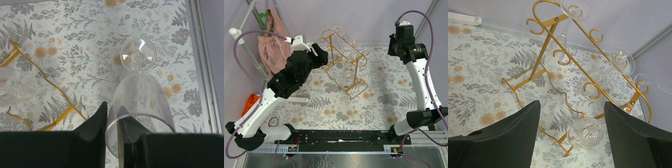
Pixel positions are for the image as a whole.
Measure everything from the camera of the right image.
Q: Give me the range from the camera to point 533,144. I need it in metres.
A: approximately 0.127 metres
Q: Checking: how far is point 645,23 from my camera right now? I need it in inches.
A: approximately 27.6 inches
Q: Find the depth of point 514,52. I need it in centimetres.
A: approximately 63.0 centimetres
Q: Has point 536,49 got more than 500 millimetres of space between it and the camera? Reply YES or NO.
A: YES
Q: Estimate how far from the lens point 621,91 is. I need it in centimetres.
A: approximately 76.5 centimetres
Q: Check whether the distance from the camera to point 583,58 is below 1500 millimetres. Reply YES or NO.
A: YES
